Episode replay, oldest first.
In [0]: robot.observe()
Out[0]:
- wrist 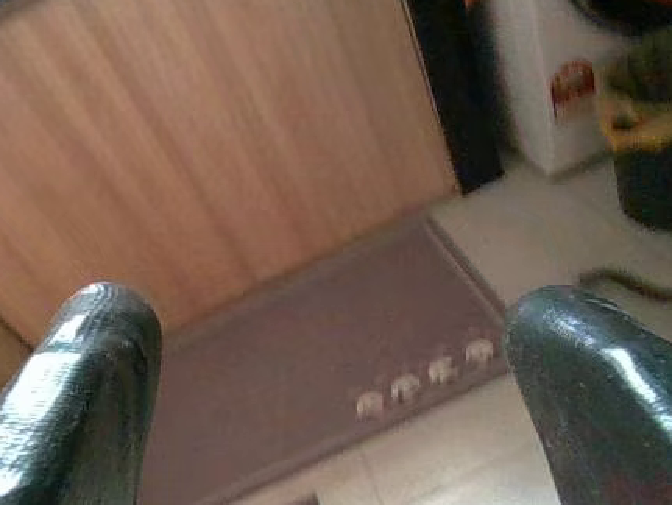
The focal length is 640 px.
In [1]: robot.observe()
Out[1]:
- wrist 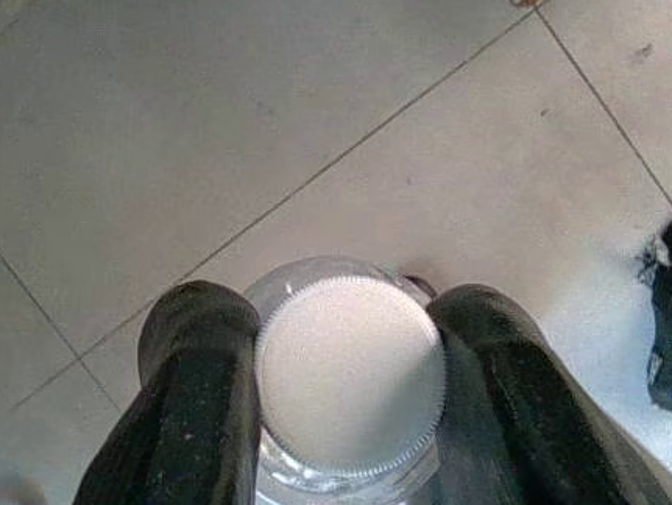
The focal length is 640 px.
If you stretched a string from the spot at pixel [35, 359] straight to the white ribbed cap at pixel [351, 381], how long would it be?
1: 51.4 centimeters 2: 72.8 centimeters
2
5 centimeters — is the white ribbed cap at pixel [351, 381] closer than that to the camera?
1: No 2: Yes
1
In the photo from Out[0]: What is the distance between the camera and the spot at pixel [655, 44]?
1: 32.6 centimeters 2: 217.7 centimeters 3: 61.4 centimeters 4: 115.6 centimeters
4
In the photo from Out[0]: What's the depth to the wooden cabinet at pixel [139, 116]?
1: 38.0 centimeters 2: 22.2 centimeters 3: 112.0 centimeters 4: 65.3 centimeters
3
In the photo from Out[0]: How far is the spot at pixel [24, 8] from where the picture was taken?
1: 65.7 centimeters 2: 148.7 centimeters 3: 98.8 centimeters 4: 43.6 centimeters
3
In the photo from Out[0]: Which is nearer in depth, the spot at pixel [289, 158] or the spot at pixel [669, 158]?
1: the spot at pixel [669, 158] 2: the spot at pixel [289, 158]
1
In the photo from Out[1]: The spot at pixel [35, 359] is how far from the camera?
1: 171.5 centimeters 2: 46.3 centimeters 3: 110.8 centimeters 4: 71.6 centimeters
4
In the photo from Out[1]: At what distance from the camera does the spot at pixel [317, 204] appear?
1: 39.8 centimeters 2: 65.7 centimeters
2
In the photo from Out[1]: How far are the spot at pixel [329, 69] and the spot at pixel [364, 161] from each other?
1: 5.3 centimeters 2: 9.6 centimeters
2
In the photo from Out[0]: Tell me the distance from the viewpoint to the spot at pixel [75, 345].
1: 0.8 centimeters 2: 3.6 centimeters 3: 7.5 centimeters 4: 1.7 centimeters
3
